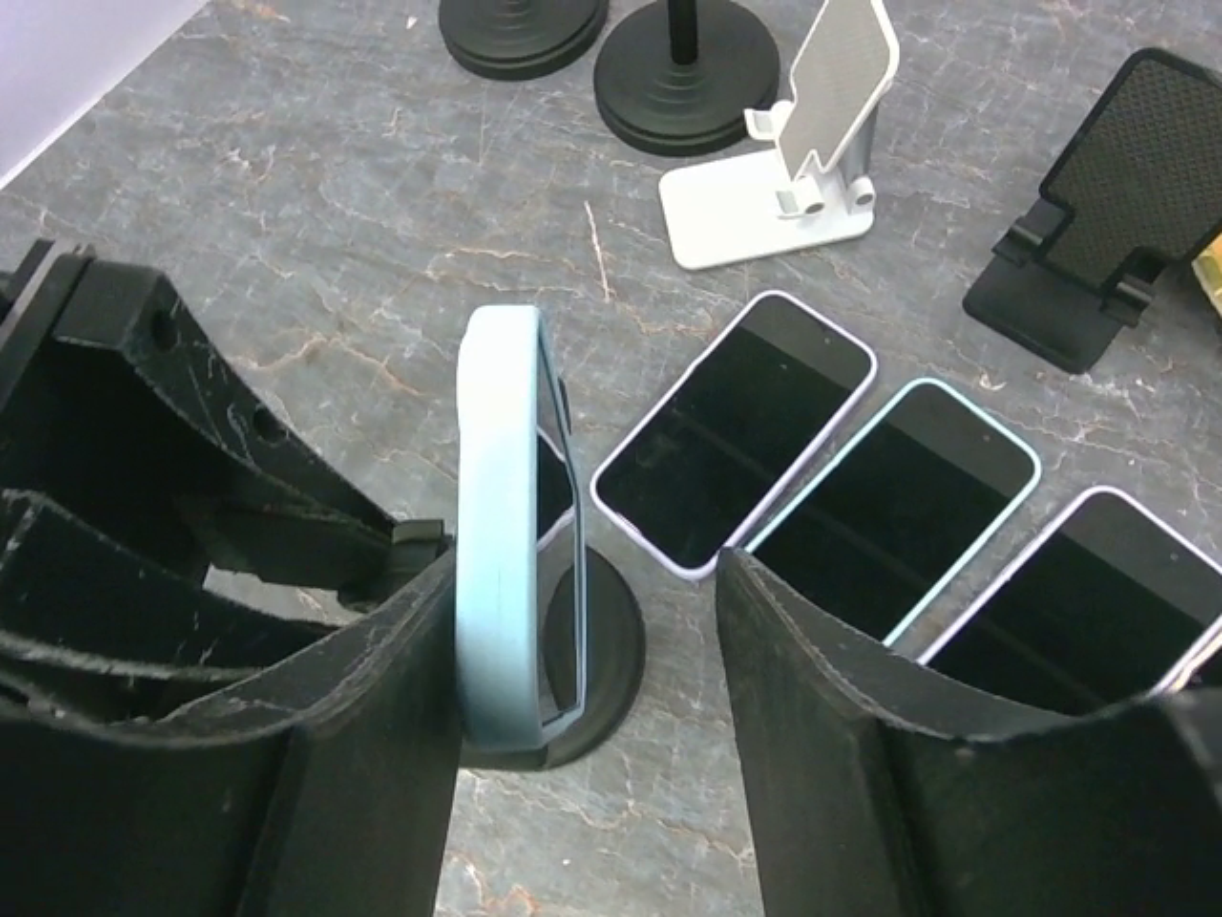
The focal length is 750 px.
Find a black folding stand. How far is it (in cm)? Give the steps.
Position in the image: (1127, 209)
Edge pixels: (1054, 166), (1188, 261)
Size in pixels = sqrt((1188 - 1054)**2 + (261 - 166)**2) = 164 px
Actual size ~ 6.7 cm
Depth = focal length * actual size / size in pixels = 750 * 6.7 / 164 = 30.6 cm
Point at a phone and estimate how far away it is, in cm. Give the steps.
Position in the image: (728, 438)
Edge pixels: (636, 540), (832, 323)
Size in pixels = sqrt((832 - 636)**2 + (540 - 323)**2) = 292 px
Actual size ~ 15.0 cm
Depth = focal length * actual size / size in pixels = 750 * 15.0 / 292 = 38.5 cm
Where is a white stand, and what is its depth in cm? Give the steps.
Position in the image: (795, 195)
Edge pixels: (705, 269), (896, 61)
Size in pixels = sqrt((896 - 705)**2 + (269 - 61)**2) = 282 px
Actual size ~ 13.9 cm
Depth = focal length * actual size / size in pixels = 750 * 13.9 / 282 = 37.0 cm
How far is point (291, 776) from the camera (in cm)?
6.2
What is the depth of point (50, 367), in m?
0.127
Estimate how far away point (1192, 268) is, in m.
0.377
